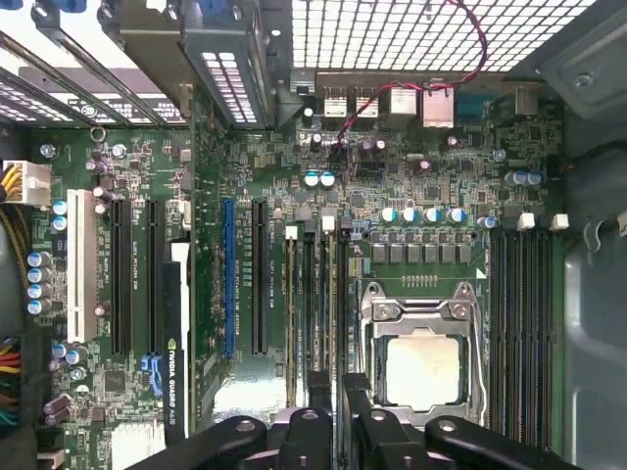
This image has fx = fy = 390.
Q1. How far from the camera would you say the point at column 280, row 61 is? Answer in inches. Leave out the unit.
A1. 7.4

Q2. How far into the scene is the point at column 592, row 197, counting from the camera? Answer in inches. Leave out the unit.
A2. 8.6

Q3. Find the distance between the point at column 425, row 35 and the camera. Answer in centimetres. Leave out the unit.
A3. 16.3

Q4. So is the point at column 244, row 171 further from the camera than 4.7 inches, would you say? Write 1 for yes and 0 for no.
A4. 1

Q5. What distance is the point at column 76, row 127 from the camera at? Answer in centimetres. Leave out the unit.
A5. 22.7

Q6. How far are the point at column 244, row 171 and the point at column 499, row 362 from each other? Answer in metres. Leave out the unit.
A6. 0.193

